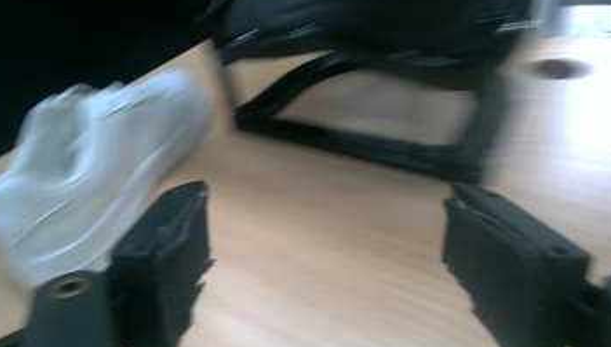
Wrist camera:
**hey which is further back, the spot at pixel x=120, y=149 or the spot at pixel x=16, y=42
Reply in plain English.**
The spot at pixel x=16, y=42 lies farther out.

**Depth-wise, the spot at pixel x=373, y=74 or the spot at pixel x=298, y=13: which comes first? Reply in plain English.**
the spot at pixel x=298, y=13

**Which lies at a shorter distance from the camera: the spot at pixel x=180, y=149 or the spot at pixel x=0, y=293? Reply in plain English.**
It's the spot at pixel x=0, y=293.

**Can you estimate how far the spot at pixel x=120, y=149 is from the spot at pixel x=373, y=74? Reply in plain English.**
That's roughly 11.7 in.

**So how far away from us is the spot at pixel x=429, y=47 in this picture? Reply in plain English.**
Around 9.8 in.

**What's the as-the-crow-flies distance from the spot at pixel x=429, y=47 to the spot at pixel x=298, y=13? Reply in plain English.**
It's about 5.1 in.

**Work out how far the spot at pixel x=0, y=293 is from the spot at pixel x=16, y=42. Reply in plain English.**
Just about 18.5 in.

